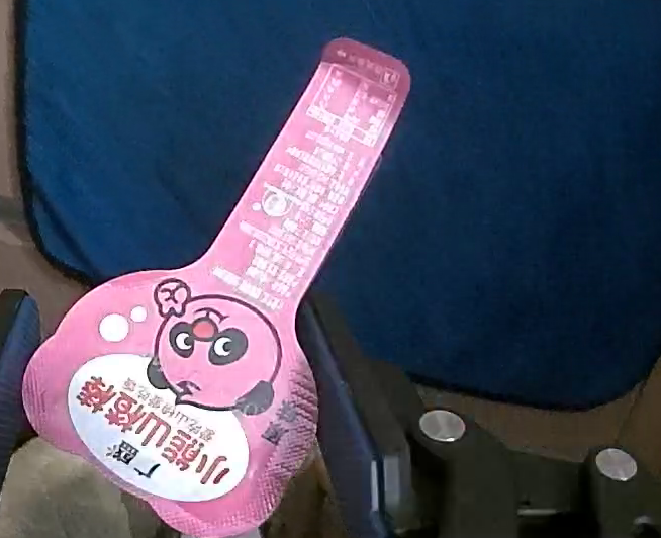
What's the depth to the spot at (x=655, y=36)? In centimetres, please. The depth is 22.9 centimetres.
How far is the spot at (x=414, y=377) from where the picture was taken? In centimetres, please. About 34.0 centimetres.
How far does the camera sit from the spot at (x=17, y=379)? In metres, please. 0.099 metres, roughly.
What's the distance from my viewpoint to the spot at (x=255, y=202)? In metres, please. 0.121 metres from the camera.
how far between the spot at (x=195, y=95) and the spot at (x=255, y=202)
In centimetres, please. ~17.0 centimetres
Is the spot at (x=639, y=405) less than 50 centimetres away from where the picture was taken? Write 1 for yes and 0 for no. 1
